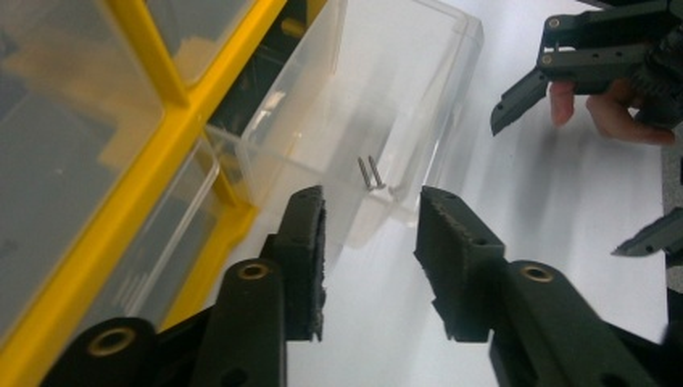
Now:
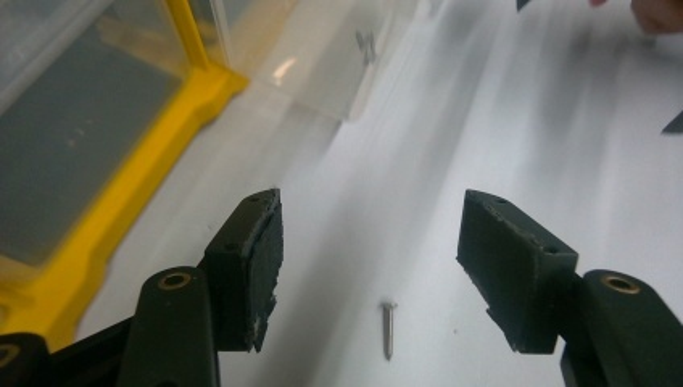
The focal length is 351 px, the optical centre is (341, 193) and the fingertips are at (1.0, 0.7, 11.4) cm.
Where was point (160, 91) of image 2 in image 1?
[202, 230]
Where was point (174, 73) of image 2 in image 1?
[210, 213]
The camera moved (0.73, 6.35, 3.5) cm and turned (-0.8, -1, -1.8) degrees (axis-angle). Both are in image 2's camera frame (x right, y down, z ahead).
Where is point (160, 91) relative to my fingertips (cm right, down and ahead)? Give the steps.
Match in image 1: (202, 230)
Lens distortion: small
Without the rotation = (202, 230) rotated by (0.8, 1, 1.8) degrees = (208, 221)
Parallax in y = 221 − 91 = 130 px
Pixels from centre = 221 − 193 = 28 px
Depth = (focal length × move down − pixels from centre × move ahead) ÷ parallax = (351 × 6.35 − 28 × 3.5) ÷ 130 = (2228.85 − 98) ÷ 130 = 2130.85 ÷ 130 = 16.4 cm
Right of the camera = (x − centre x) × depth ÷ focal length = (160 − 341) × 16.4 ÷ 351 = -8.5 cm
Down from the camera = (y − centre y) × depth ÷ focal length = (91 − 193) × 16.4 ÷ 351 = -4.8 cm
From the fingertips = (right, down, depth) − fingertips = (-8.5, -4.8, 16.4) − (1.0, 0.7, 11.4) = (-9.5, -5.5, 5.0) cm
Is that point where the fingertips would close? no
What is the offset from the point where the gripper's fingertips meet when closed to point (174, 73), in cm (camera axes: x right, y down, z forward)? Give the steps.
Match in image 1: (210, 213)
Lens distortion: small
Without the rotation = (210, 213) rotated by (0.8, 1, 1.8) degrees = (217, 204)
Parallax in y = 204 − 73 = 131 px
Pixels from centre = 204 − 193 = 11 px
Depth = (focal length × move down − pixels from centre × move ahead) ÷ parallax = (351 × 6.35 − 11 × 3.5) ÷ 131 = (2228.85 − 38.5) ÷ 131 = 2190.35 ÷ 131 = 16.7 cm
Right of the camera = (x − centre x) × depth ÷ focal length = (174 − 341) × 16.7 ÷ 351 = -7.9 cm
Down from the camera = (y − centre y) × depth ÷ focal length = (73 − 193) × 16.7 ÷ 351 = -5.7 cm
From the fingertips = (right, down, depth) − fingertips = (-7.9, -5.7, 16.7) − (1.0, 0.7, 11.4) = (-8.9, -6.4, 5.3) cm
Is that point where the fingertips would close? no
